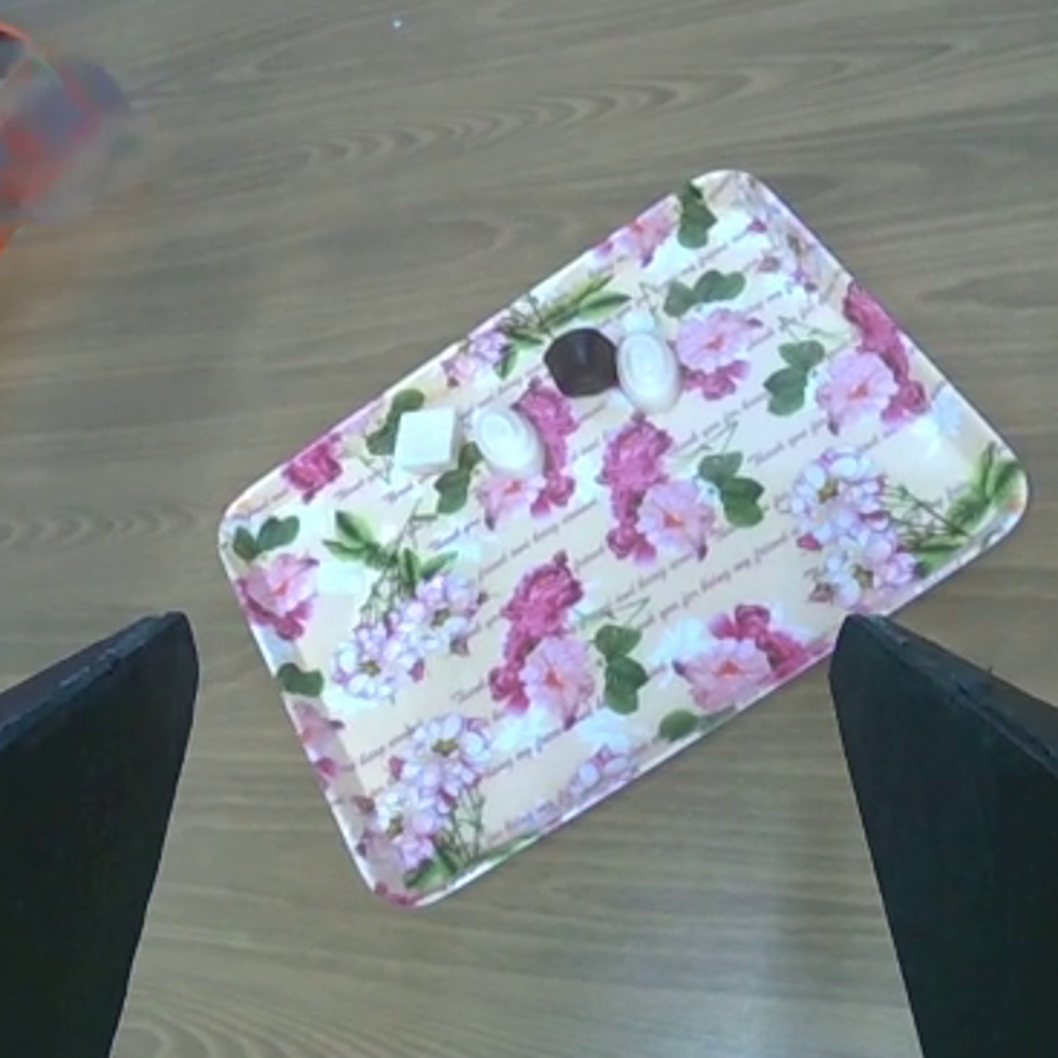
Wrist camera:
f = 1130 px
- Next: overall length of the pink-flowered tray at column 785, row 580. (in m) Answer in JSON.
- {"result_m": 0.298}
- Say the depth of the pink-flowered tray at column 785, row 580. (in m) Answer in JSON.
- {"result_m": 0.440}
